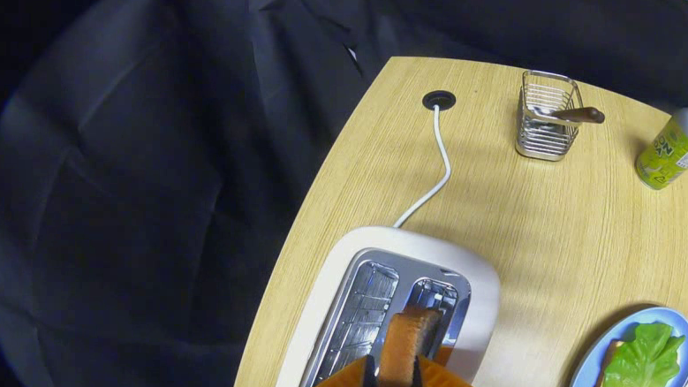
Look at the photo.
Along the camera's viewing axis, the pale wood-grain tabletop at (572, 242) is 27 cm out.
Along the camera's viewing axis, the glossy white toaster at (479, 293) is 15 cm out.
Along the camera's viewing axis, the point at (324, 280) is 21 cm out.
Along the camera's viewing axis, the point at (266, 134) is 77 cm out.
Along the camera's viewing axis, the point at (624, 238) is 24 cm out.
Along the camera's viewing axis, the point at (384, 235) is 20 cm out.
